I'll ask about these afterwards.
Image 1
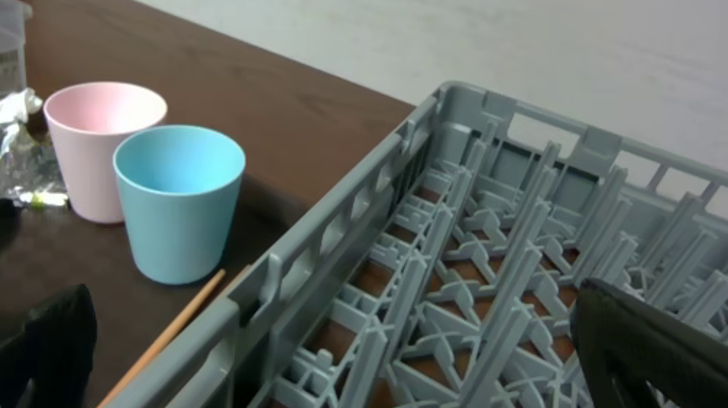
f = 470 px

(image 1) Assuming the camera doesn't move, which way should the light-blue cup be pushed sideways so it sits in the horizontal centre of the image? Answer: right
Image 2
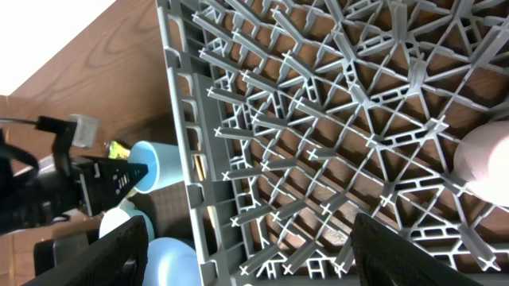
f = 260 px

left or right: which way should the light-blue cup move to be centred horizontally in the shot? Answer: right
